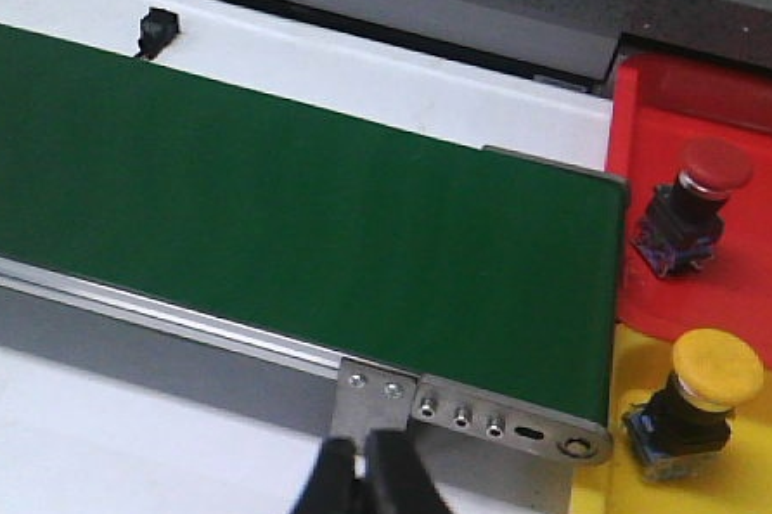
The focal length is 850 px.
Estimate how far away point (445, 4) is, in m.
0.591
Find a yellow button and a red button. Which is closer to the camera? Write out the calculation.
Yellow button: pixel (720, 371), depth ≈ 35.2 cm
Red button: pixel (714, 163), depth ≈ 44.0 cm
Comparison: 35.2 < 44.0
Closer: yellow button
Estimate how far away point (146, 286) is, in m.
0.361
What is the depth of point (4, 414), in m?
0.392
